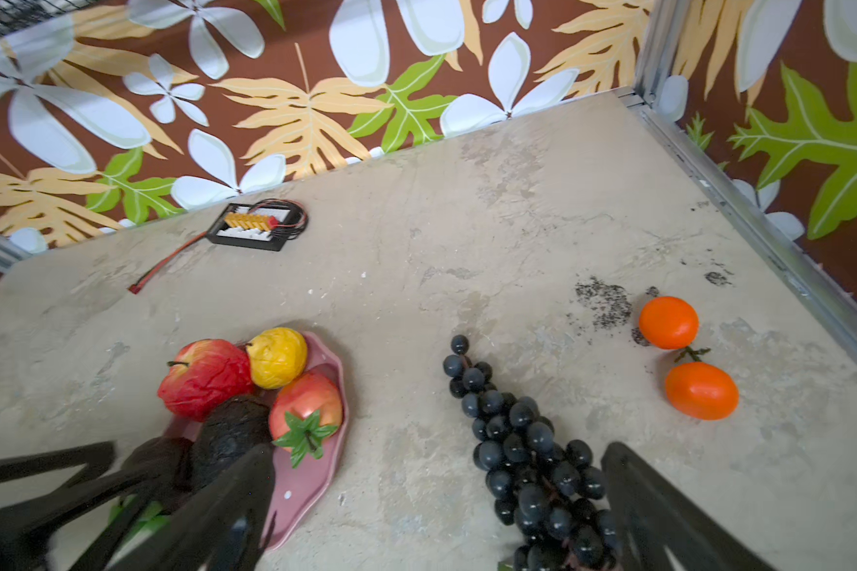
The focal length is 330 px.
Describe the move, relative to the hand, that would put the fingertips at the fruit bowl at pixel (x=301, y=484). Report lengths in mm. Format: JSON Use signs: + is right and down and forward.
Answer: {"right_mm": -117, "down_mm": 190, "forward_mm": 117}
Give me the side offset to the dark purple fruit at pixel (x=578, y=450), measured from the fingertips. Report lengths in mm. Format: JSON Positive means right.
Answer: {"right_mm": 98}
What is the projected distance from the fingertips to the dark purple fruit at pixel (x=578, y=450) along the approach direction, in mm? Format: JSON
Answer: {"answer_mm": 92}
